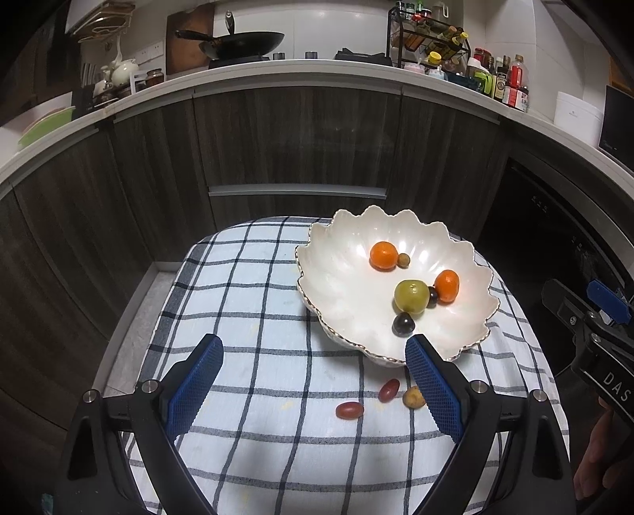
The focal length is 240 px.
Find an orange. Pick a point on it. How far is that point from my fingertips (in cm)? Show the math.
Where the fingertips would meet: at (313, 333), depth ≈ 13.1 cm
Orange: at (384, 254), depth ≈ 36.0 cm
Forward = object depth − fingertip depth = 36.0 − 13.1 = 22.9 cm
Right of the fingertips ≈ 10.7 cm
Down from the fingertips ≈ -5.7 cm
Distance = √(forward² + right² + down²) = √(22.9² + 10.7² + (-5.7)²) = 25.9 cm
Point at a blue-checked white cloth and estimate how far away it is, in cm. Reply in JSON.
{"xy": [265, 446], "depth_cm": 19.5}
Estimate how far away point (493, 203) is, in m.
0.659
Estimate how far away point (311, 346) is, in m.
0.287
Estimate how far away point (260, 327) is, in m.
0.303
